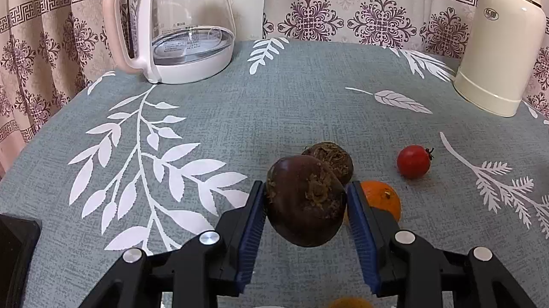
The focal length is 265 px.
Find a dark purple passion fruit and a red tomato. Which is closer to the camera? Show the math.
Dark purple passion fruit: pixel (306, 206), depth ≈ 10.5 cm
Red tomato: pixel (413, 161), depth ≈ 20.7 cm
Compare the depths: 10.5 < 20.7
Answer: dark purple passion fruit
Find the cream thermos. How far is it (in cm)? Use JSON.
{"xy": [505, 35], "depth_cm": 27.6}
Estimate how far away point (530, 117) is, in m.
0.326
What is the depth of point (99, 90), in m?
0.291
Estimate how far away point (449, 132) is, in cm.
27.0
